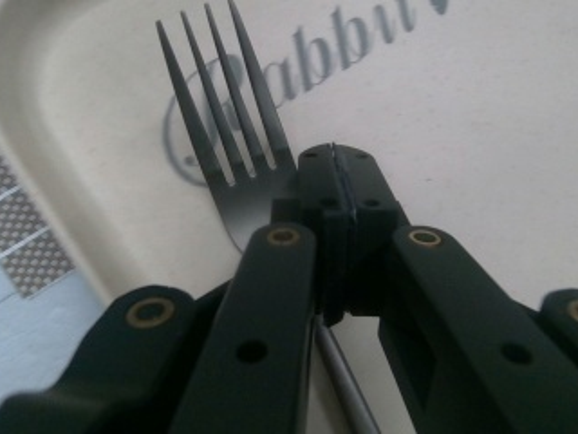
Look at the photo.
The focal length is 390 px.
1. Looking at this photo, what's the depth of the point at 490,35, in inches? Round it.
About 5 in.
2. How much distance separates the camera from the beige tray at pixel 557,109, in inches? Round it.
About 5 in.
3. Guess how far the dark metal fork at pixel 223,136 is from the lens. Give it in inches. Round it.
About 4 in.
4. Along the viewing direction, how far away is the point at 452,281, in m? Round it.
About 0.07 m.
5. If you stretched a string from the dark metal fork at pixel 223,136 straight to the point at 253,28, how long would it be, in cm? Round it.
About 3 cm.
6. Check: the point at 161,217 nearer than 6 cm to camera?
No.
